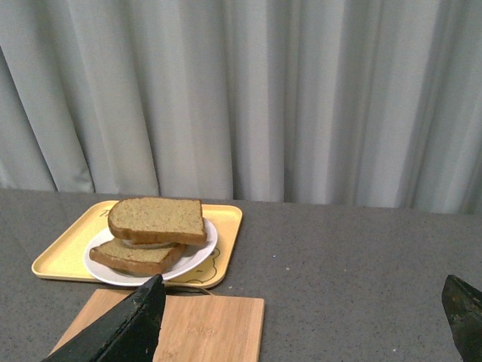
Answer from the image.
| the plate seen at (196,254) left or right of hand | left |
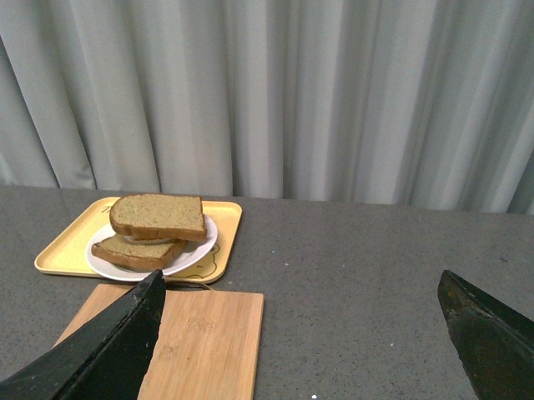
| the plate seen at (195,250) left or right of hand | left |
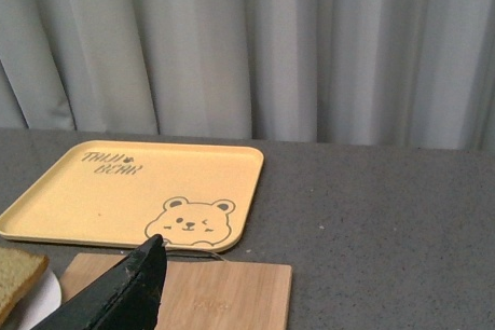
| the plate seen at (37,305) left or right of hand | left |
